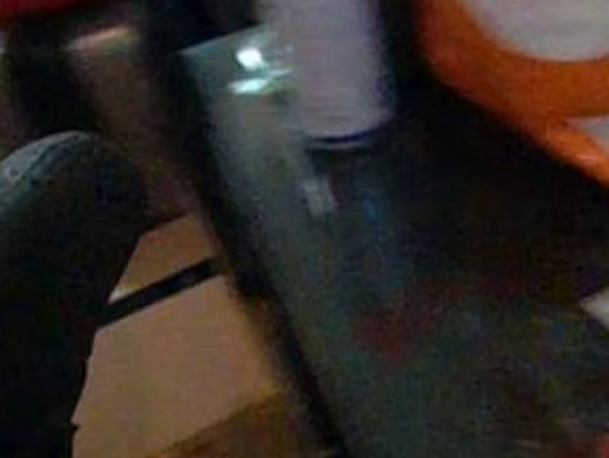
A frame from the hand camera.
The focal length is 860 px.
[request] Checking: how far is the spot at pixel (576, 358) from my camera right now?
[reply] 0.384 m
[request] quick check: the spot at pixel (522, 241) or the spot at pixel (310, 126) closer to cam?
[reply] The spot at pixel (522, 241)
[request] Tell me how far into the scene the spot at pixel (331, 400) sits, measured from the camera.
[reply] 0.421 m
